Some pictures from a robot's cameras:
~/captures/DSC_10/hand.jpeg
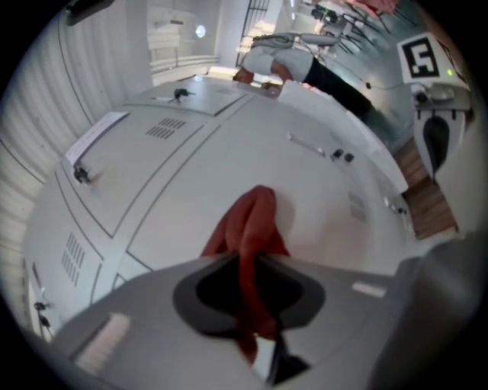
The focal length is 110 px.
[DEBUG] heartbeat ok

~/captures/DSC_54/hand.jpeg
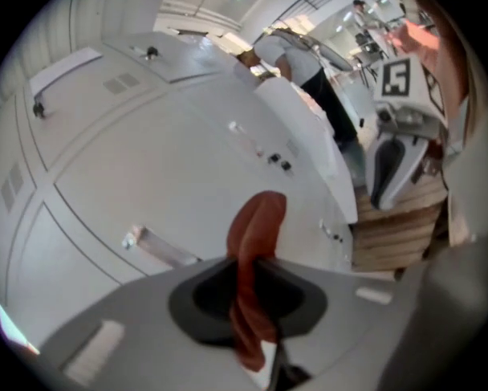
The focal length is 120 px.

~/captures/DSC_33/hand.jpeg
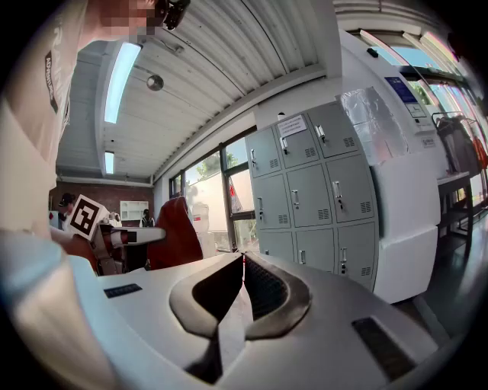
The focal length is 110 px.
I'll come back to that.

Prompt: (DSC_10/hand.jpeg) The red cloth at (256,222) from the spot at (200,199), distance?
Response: 75 millimeters

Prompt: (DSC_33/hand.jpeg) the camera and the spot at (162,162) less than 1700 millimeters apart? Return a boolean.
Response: False

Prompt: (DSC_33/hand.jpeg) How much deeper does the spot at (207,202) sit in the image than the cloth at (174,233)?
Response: 2261 millimeters

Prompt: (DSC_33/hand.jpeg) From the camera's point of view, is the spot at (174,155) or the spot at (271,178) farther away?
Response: The spot at (174,155)

